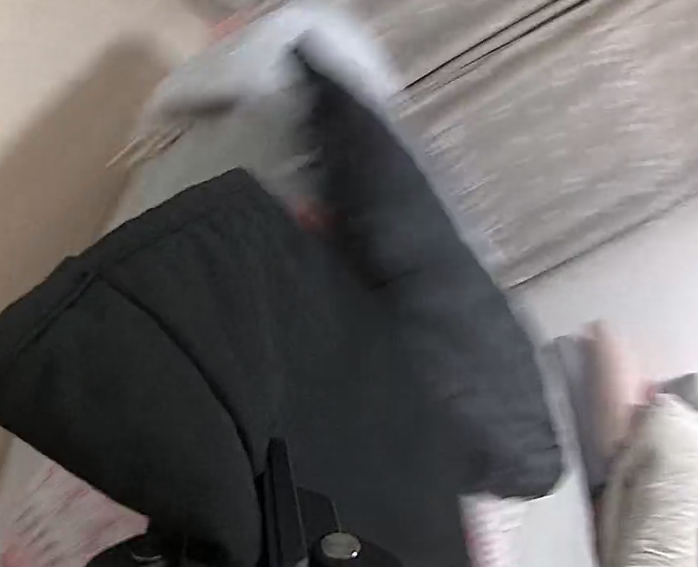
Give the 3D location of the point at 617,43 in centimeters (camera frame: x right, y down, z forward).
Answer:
(125.1, -106.2, 176.1)

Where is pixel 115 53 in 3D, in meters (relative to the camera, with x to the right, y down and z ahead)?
(-0.569, -0.617, 1.076)

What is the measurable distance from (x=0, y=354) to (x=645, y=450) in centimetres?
166.8

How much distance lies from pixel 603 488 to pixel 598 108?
5.248ft

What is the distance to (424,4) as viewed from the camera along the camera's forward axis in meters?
1.706

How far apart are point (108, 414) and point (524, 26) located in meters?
2.148

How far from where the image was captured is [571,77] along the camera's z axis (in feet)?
6.198

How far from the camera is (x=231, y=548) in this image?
0.077 metres

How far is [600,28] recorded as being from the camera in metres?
1.722

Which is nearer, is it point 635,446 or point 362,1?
point 635,446

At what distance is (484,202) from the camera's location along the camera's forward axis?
2326 mm

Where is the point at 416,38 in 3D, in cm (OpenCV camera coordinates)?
(31.1, -97.8, 180.2)

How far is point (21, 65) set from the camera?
30.43 inches

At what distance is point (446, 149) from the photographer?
2132 millimetres

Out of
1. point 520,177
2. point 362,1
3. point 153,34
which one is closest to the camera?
point 153,34

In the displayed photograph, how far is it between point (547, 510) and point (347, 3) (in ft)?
5.863

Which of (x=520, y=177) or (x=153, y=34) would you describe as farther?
(x=520, y=177)

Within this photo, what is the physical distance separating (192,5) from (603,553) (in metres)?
2.437

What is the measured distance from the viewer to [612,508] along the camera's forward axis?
1314mm

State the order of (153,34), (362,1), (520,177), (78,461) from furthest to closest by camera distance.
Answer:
(520,177)
(362,1)
(153,34)
(78,461)

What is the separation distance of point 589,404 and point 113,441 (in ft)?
5.943

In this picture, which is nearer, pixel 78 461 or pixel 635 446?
pixel 78 461

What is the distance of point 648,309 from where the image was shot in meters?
2.167
